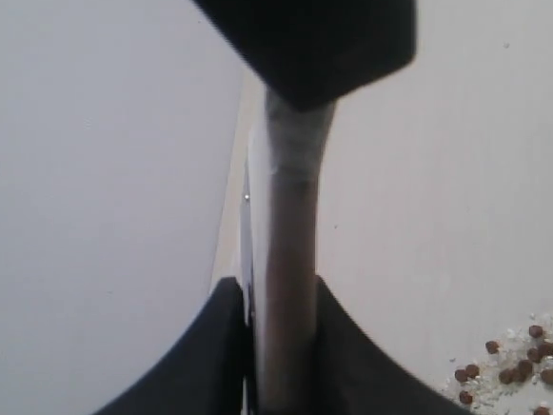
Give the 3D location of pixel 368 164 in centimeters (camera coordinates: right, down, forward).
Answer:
(8.1, -3.8, 41.0)

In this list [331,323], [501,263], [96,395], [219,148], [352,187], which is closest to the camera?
[331,323]

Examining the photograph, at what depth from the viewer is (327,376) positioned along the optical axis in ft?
0.25

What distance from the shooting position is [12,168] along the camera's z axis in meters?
0.49

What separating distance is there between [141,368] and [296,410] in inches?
21.65

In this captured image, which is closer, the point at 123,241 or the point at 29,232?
the point at 29,232

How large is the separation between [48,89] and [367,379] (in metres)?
0.53

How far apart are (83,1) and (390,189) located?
406 millimetres

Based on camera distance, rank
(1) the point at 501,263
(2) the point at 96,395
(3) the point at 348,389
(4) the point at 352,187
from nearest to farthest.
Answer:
(3) the point at 348,389
(1) the point at 501,263
(4) the point at 352,187
(2) the point at 96,395

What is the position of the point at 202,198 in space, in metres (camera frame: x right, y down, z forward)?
(-0.101, -0.012, 0.634)

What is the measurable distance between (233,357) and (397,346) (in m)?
0.28

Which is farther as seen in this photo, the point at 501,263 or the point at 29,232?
the point at 29,232

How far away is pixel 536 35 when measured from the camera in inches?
12.19

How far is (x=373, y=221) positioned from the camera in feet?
1.28

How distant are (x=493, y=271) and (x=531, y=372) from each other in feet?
0.20

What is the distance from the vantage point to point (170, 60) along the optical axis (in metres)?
0.59

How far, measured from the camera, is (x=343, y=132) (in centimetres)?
44.9

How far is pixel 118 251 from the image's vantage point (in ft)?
1.84

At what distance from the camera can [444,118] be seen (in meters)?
0.36

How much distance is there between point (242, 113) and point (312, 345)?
1.852 ft

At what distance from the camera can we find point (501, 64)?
0.33m

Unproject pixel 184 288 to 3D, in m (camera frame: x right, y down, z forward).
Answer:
(-0.122, 0.107, 0.621)

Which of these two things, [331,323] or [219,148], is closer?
[331,323]
